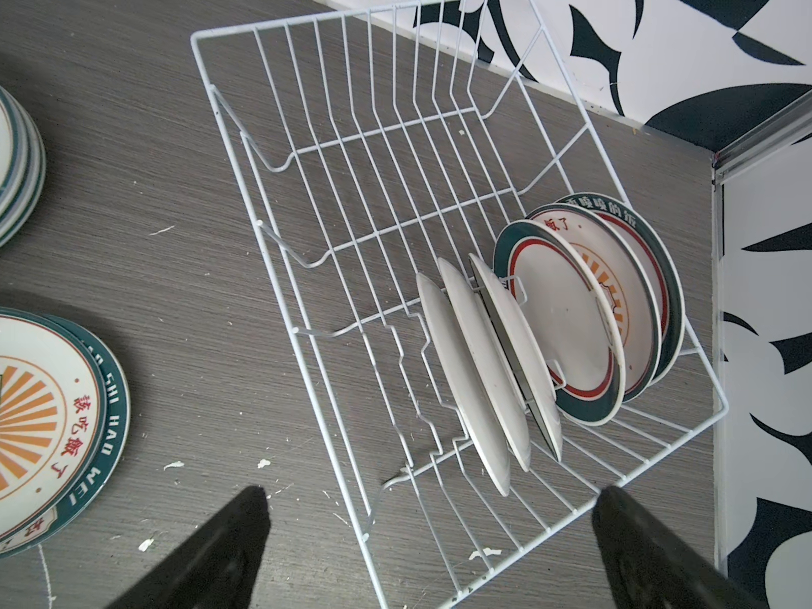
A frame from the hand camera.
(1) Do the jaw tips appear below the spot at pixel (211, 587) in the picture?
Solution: no
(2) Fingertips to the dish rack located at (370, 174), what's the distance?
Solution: 0.375 metres
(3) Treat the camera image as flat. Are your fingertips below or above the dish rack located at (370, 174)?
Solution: below
